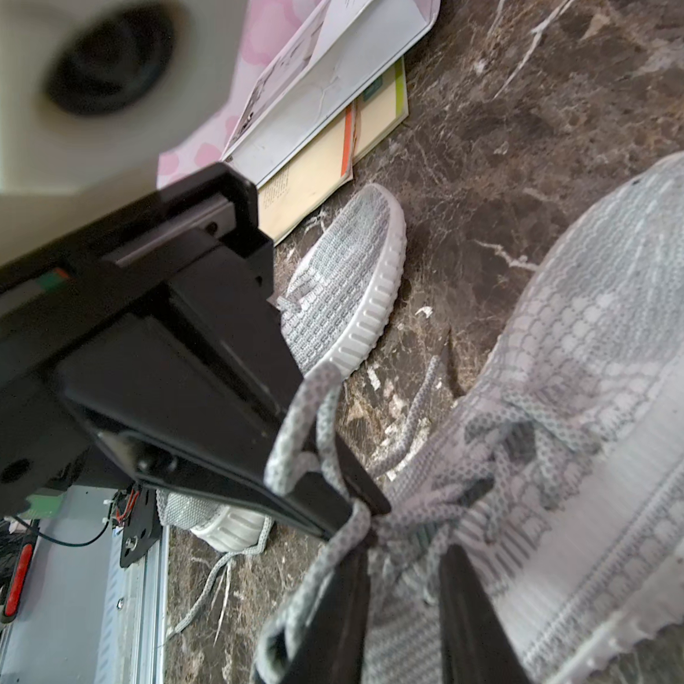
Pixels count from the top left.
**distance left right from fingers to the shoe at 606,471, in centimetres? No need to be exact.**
right: 6

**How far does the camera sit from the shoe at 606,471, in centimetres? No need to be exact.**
11

